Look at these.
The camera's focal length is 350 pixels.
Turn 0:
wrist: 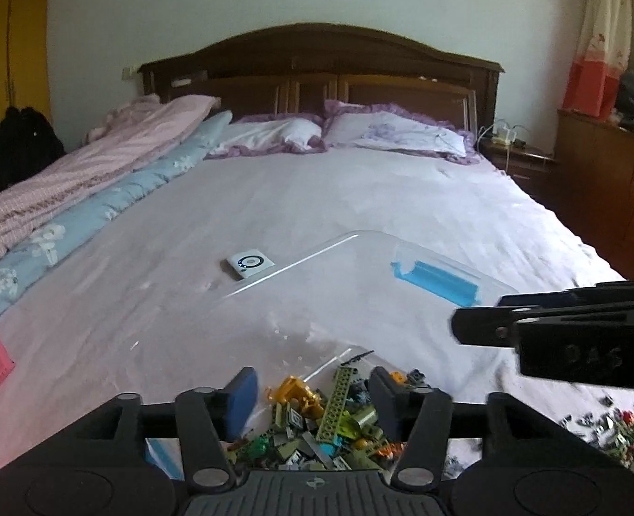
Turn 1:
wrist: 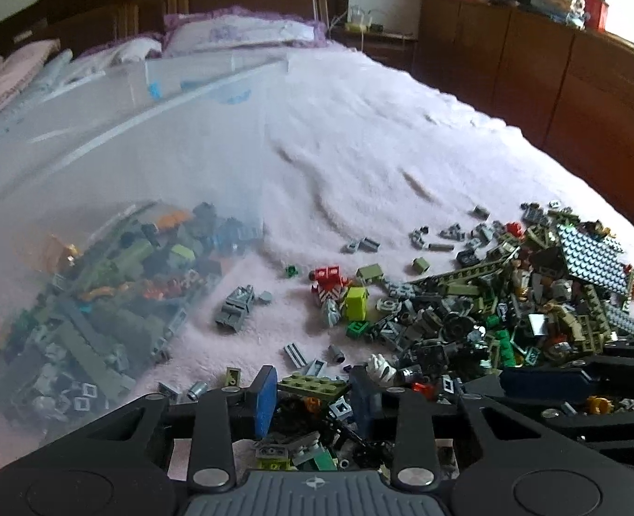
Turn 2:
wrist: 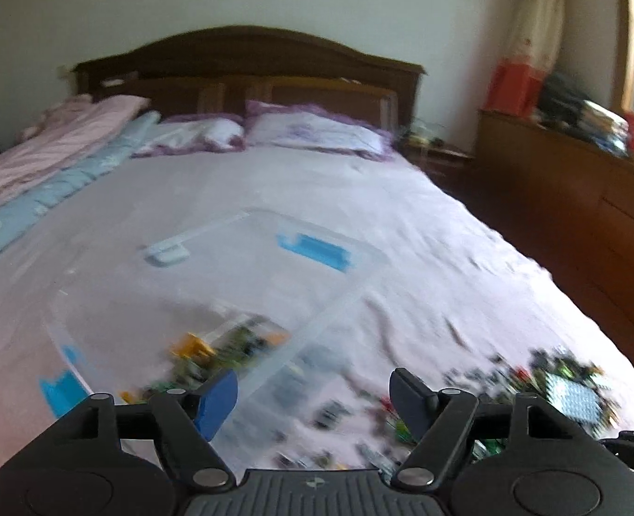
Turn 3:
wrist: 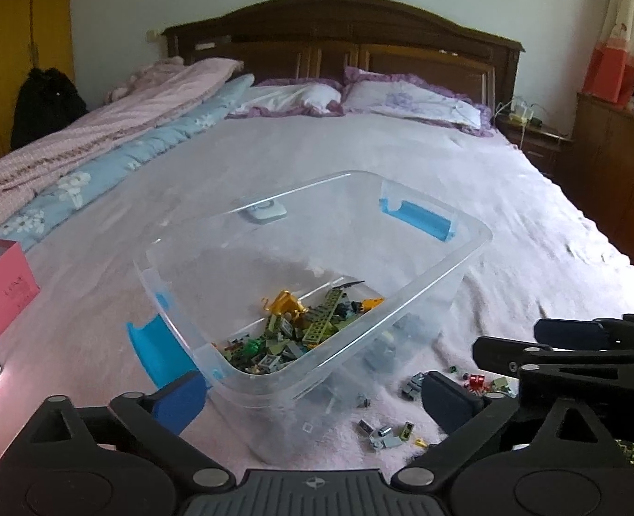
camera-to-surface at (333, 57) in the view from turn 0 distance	168.2 centimetres
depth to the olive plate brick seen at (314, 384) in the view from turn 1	17.5 centimetres
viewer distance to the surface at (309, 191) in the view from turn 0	94.3 centimetres
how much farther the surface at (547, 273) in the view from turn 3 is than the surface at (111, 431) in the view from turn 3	42.9 centimetres
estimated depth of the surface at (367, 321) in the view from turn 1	21.7 centimetres
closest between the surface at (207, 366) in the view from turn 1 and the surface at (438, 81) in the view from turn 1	The surface at (207, 366) in the view from turn 1
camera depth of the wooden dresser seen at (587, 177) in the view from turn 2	117.0 centimetres
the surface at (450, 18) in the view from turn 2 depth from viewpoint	168.4 centimetres
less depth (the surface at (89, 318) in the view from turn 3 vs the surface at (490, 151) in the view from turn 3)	The surface at (89, 318) in the view from turn 3
